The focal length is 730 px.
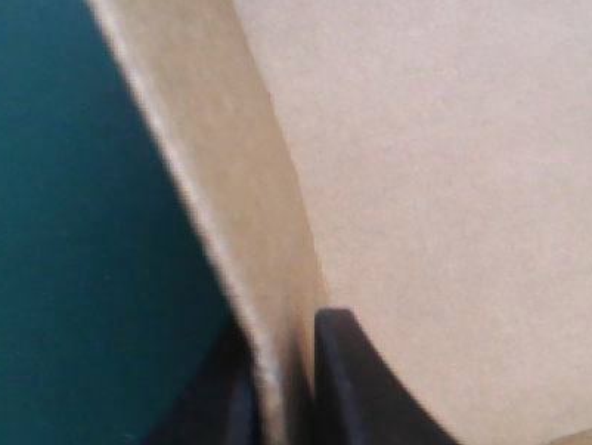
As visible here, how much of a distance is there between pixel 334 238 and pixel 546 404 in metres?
0.076

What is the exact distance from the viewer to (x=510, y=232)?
0.198 meters

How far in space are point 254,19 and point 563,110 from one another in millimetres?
84

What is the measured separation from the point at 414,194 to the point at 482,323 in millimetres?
41

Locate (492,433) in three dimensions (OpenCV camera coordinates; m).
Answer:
(0.055, 0.059, 0.211)

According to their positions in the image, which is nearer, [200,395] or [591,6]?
[200,395]

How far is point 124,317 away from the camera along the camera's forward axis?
0.662 ft

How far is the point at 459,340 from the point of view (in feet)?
0.669

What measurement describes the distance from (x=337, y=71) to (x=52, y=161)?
0.078 meters

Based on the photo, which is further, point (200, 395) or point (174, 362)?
point (174, 362)

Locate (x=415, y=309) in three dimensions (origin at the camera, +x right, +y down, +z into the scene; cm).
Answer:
(3.2, 2.4, 20.1)

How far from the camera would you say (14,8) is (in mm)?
181

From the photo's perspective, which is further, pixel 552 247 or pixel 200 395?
pixel 552 247

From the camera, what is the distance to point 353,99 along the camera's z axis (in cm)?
18.9

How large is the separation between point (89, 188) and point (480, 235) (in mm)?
105

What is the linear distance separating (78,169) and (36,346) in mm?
51

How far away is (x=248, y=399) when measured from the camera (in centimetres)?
9.1

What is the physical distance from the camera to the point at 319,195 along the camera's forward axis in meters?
0.193

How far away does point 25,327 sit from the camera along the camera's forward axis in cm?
20.2

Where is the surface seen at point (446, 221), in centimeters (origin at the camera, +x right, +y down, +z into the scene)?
(4.0, 0.0, 19.6)

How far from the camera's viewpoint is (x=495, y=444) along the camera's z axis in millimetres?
212
